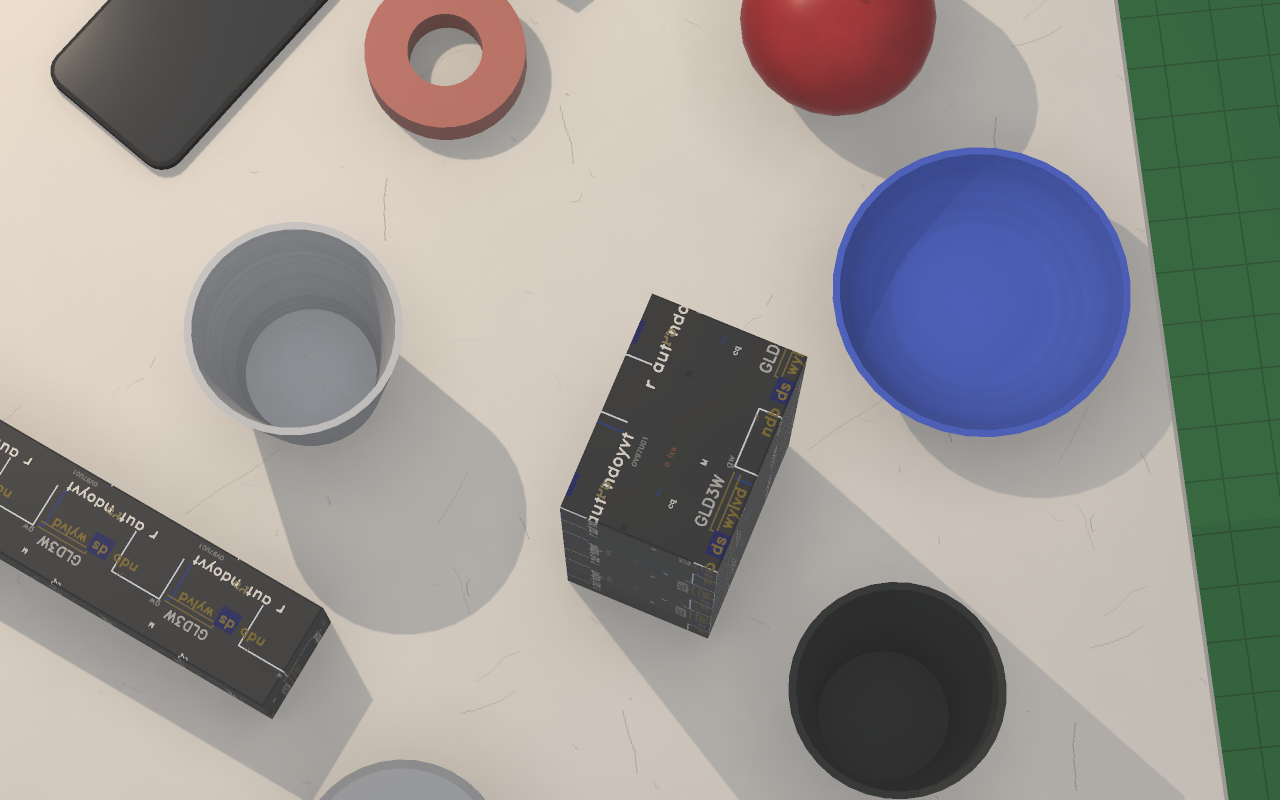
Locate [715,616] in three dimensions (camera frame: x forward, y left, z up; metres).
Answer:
(1.481, -0.031, -0.089)

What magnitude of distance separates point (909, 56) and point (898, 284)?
0.099 m

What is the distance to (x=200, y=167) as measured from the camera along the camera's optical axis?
1539 millimetres

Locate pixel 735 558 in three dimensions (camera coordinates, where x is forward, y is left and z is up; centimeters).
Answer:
(144.4, -3.8, -6.3)

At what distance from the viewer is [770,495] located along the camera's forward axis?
1510 mm

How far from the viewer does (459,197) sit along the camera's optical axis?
1.537 meters

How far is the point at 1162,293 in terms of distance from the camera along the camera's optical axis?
7.856 feet

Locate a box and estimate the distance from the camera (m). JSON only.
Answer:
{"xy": [680, 465], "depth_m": 1.340}

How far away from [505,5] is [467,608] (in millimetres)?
257

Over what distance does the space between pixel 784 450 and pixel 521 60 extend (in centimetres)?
20.2

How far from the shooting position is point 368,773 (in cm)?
145.0

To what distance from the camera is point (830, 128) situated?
1543 millimetres

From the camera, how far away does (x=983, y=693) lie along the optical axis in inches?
56.33

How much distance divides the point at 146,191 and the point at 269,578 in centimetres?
18.8

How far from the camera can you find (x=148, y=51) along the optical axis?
5.057 feet
